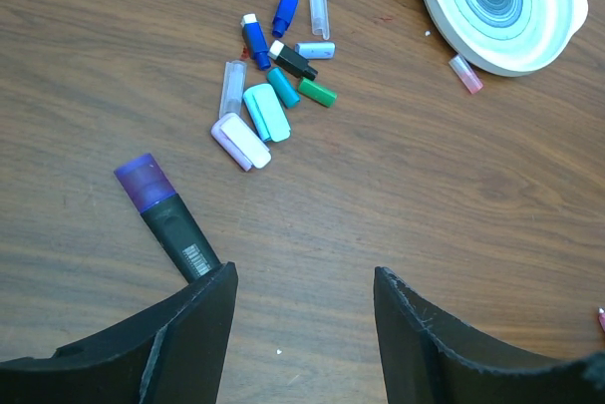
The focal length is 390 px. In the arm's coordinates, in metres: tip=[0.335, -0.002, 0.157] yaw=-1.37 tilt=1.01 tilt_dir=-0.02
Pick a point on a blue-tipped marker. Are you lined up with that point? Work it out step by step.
Blue-tipped marker: at (284, 14)
Going straight down, the gripper lands at: (244, 266)
Offset right in the picture ~ 0.021 m
Offset up in the picture ~ 0.194 m
Picture right, in the arm's axes = (cos(yaw), sin(yaw)) = (cos(-1.37), sin(-1.37)) = (0.199, -0.980)
Picture up, in the arm's axes = (-sin(yaw), cos(yaw)) = (0.980, 0.199)
Move = offset right * picture right + offset up * picture up = 0.021 * (0.199, -0.980) + 0.194 * (0.980, 0.199) = (0.194, 0.018) m
Goal = tip + move = (0.335, -0.002) + (0.194, 0.018) = (0.529, 0.016) m
Distance to move = sqrt(0.194**2 + 0.018**2) = 0.195 m
Lined up (within 0.02 m)? 0.195 >= 0.02, so no
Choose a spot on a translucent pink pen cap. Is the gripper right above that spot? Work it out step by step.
Translucent pink pen cap: at (459, 64)
Going straight down, the gripper lands at: (244, 266)
Offset right in the picture ~ 0.192 m
Offset up in the picture ~ 0.188 m
Picture right, in the arm's axes = (cos(yaw), sin(yaw)) = (cos(-1.37), sin(-1.37)) = (0.199, -0.980)
Picture up, in the arm's axes = (-sin(yaw), cos(yaw)) = (0.980, 0.199)
Move = offset right * picture right + offset up * picture up = 0.192 * (0.199, -0.980) + 0.188 * (0.980, 0.199) = (0.222, -0.151) m
Goal = tip + move = (0.335, -0.002) + (0.222, -0.151) = (0.557, -0.153) m
Distance to move = sqrt(0.222**2 + (-0.151)**2) = 0.268 m
Lined up (within 0.02 m)? 0.268 >= 0.02, so no
